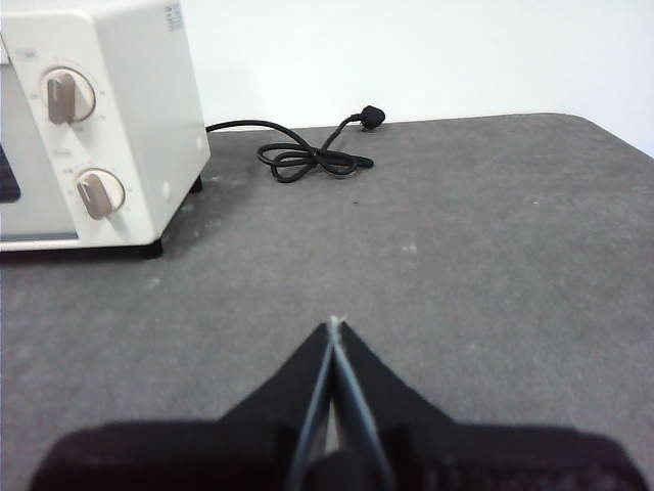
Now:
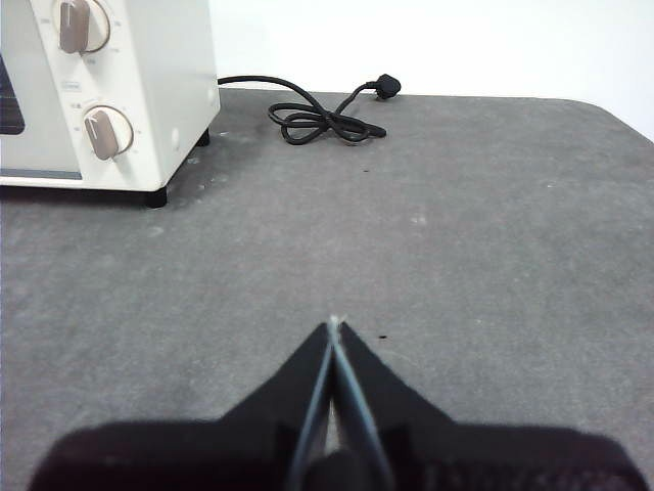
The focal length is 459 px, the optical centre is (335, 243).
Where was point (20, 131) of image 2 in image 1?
[18, 198]
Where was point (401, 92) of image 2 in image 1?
[385, 121]
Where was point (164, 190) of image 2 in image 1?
[158, 242]
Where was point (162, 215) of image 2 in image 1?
[159, 265]
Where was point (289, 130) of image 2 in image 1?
[279, 169]
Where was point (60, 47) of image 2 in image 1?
[50, 119]
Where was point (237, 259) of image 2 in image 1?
[233, 303]
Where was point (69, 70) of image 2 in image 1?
[60, 139]
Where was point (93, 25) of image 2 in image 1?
[79, 96]
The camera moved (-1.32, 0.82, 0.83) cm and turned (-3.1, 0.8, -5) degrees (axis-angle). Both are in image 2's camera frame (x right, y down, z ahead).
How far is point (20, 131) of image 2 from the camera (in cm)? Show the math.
In image 1: (18, 198)
Lens distortion: small
Corrected for the turn = (18, 198) rotated by (3.1, -0.8, 5) degrees = (12, 144)
Disparity in y = 144 - 131 = 13 px
Pixels from centre = 144 - 243 = -99 px
Depth = (focal length * move down - pixels from centre * move ahead) / disparity = (459 * 0.82 - (-99) * 0.83) / 13 = (376.38 - (-82.17)) / 13 = 458.55 / 13 = 35.3 cm
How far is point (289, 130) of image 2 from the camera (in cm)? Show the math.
In image 1: (279, 169)
Lens distortion: small
Corrected for the turn = (279, 169) rotated by (3.1, -0.8, 5) degrees = (280, 138)
Disparity in x = 280 - 289 = -9 px, too small to triangulate
Depth by eye ~ 57.8 cm
